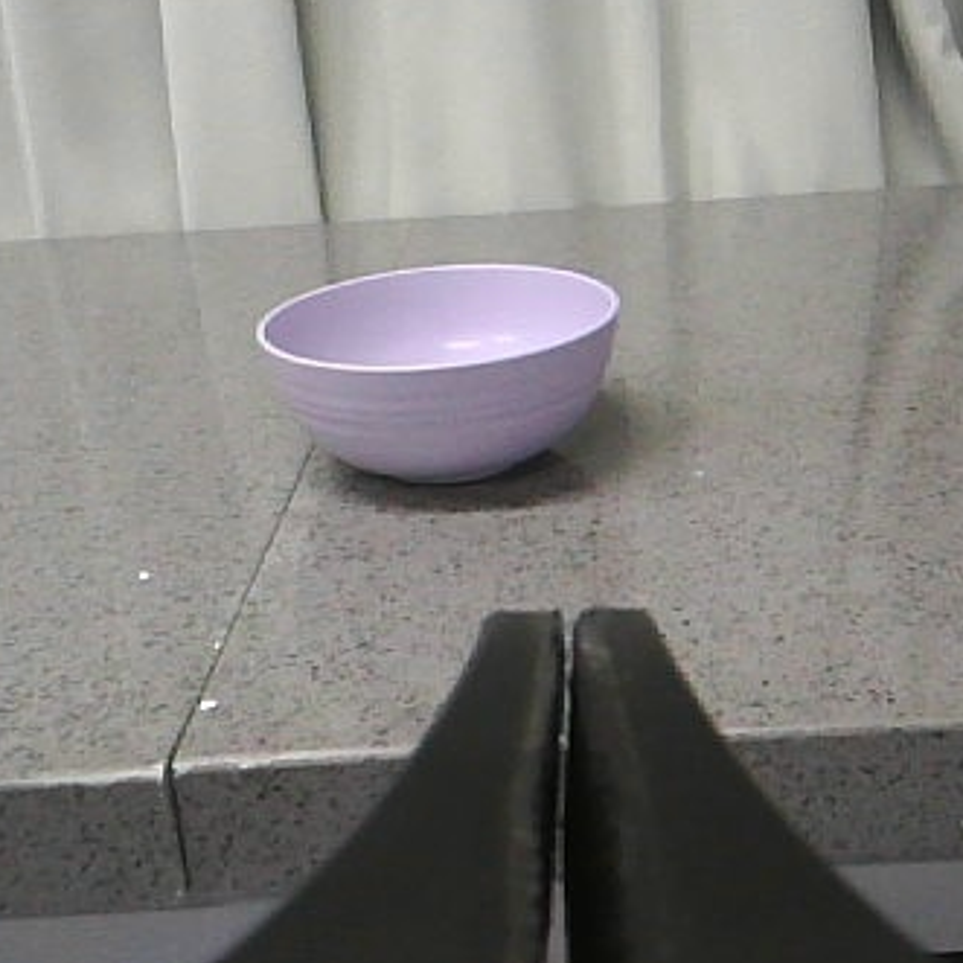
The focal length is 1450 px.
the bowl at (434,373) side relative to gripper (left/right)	Left
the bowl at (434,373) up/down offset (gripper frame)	Down: 10.6 cm
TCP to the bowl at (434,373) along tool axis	34.1 cm
